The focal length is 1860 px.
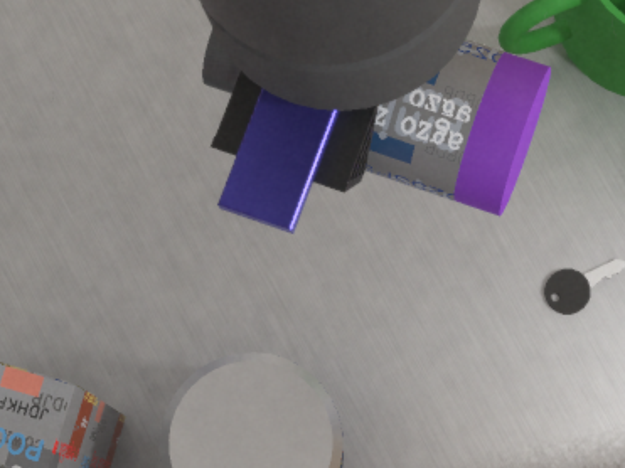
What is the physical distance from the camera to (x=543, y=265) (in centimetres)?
86.8

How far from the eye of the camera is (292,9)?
39.9 centimetres

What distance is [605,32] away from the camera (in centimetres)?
81.3

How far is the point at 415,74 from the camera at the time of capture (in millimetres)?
465
